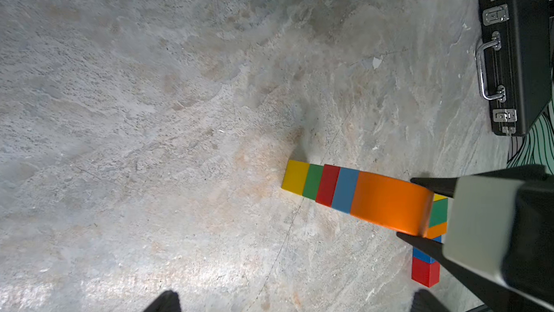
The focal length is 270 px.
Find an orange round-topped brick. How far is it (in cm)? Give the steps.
Location: (390, 202)
Edges: (354, 194), (429, 213)
Size in pixels = √((429 - 354)² + (213 - 194)²) = 77 px
Physical size ≈ 5.2 cm
Depth = focal length × physical size / size in pixels = 270 × 5.2 / 77 = 18.2 cm
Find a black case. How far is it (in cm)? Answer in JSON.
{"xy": [515, 54], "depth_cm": 53.5}
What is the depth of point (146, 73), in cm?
22.0
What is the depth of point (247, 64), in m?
0.271
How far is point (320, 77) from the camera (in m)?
0.326
